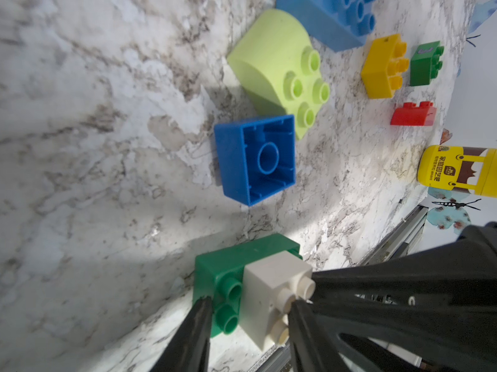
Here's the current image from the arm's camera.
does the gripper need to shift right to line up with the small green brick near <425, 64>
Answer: yes
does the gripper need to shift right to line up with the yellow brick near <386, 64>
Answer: yes
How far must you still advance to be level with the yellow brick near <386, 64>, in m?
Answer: 0.126 m
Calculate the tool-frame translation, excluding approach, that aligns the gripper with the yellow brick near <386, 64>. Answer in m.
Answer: 0.110 m to the right, 0.097 m up
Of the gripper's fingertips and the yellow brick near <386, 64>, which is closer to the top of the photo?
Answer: the yellow brick near <386, 64>
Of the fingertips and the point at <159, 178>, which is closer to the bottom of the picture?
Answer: the fingertips
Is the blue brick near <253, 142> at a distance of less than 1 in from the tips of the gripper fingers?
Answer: no
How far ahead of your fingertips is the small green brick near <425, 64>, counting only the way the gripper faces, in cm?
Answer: 21.7 cm
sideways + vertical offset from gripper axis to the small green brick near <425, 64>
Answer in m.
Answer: 0.208 m to the right, 0.101 m up
